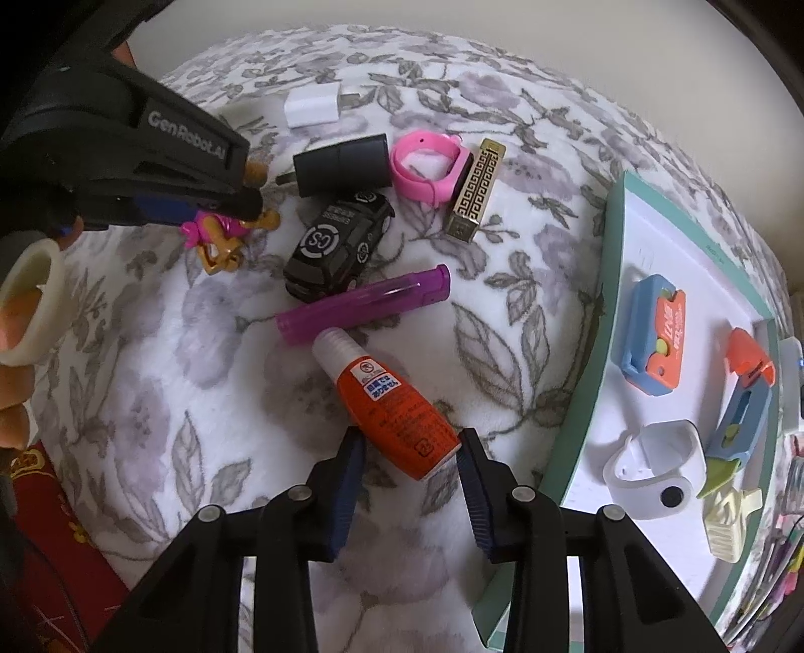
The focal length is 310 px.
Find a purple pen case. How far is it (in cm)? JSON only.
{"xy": [362, 304], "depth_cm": 13.4}
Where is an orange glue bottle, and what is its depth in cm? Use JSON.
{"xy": [390, 402], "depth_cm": 10.9}
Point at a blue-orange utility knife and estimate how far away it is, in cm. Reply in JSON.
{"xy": [654, 337], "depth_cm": 12.7}
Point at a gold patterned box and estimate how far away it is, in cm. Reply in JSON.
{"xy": [475, 194], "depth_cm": 14.8}
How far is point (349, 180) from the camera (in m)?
0.138
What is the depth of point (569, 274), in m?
0.159
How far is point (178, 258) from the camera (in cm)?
15.6
